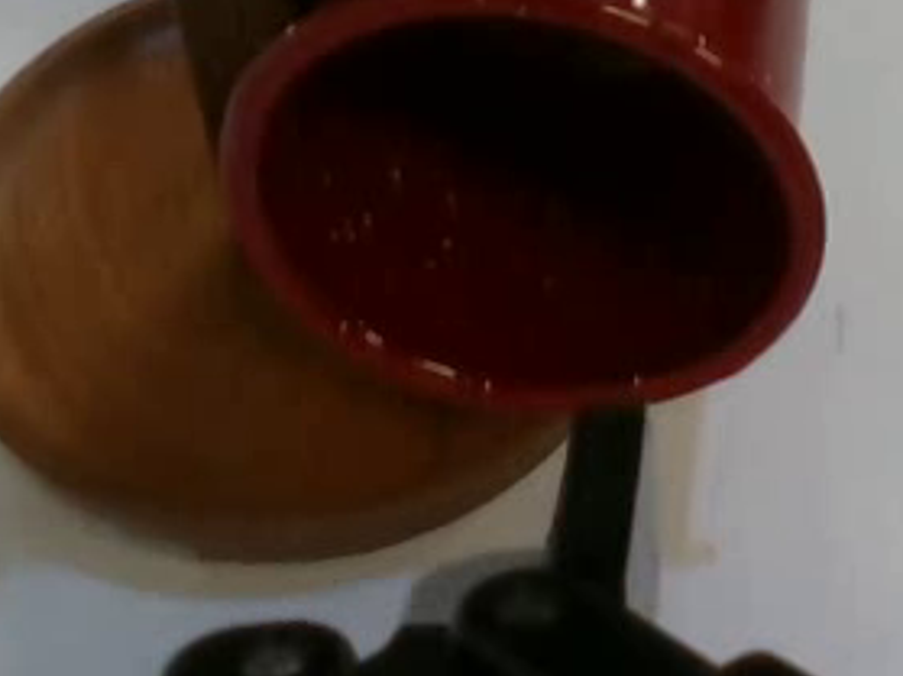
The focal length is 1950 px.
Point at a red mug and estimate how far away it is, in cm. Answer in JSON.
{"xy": [522, 176], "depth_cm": 39.2}
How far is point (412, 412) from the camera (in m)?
0.378
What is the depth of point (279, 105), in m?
0.327
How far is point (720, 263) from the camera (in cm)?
35.4
